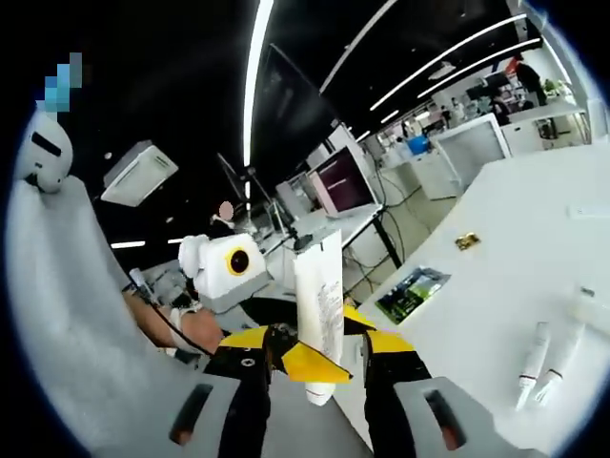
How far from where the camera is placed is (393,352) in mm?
80

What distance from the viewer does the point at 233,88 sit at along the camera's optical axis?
6.022 feet

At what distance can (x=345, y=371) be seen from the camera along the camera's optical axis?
12.3 centimetres

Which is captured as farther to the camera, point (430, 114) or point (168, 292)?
point (430, 114)

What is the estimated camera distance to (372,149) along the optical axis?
467.5cm

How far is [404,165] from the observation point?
332.6 centimetres

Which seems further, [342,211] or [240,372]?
[342,211]

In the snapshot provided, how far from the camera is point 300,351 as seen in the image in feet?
0.423

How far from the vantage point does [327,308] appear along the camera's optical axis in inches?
5.30

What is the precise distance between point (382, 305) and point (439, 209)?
2.503 metres

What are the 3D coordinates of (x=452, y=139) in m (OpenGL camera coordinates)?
(0.736, 0.540, -0.823)

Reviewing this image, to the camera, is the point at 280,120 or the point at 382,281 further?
the point at 382,281

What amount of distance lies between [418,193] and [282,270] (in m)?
3.004

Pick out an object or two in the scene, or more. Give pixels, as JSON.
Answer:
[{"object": "white table", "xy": [496, 248]}]

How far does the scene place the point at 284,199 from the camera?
517.1 centimetres

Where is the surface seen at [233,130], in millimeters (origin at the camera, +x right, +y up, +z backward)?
(-1298, 1671, -2590)

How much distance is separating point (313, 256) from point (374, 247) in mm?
2112

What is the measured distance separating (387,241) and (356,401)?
723mm
